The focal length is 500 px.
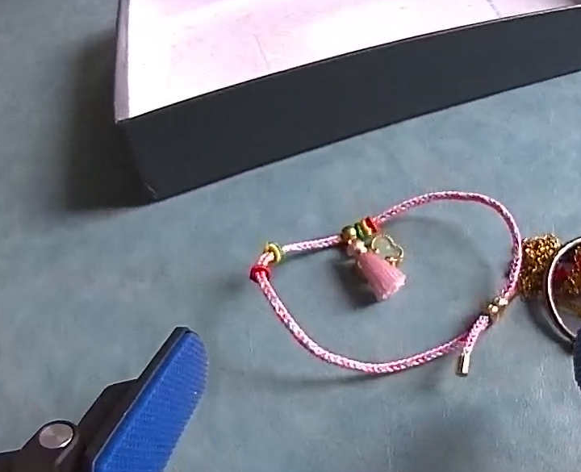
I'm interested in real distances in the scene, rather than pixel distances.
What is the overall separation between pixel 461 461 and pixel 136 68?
230mm

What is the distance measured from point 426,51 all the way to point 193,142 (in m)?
0.094

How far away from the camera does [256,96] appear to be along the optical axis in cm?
17.0

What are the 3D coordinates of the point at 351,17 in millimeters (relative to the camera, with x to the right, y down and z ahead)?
(31, -123, 259)

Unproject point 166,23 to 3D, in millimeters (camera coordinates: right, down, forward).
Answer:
(-84, -132, 292)

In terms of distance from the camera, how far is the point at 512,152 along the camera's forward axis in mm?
181

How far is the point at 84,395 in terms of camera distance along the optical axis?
0.148 m

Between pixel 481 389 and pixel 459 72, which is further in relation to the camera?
pixel 459 72

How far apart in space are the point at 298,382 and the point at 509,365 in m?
0.061

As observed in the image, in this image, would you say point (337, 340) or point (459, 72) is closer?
point (337, 340)

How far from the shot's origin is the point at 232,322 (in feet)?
0.515

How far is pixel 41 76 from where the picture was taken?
0.939 feet

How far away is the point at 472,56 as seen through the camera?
7.19 inches

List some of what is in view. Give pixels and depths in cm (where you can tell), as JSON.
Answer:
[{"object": "shallow rectangular dark box", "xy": [390, 65], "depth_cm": 17.6}, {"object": "pink braided cord bracelet", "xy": [390, 284]}]

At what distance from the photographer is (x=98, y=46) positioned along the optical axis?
296 millimetres

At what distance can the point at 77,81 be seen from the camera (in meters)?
0.271

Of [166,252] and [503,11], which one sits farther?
[503,11]

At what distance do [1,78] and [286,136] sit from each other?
0.809 ft
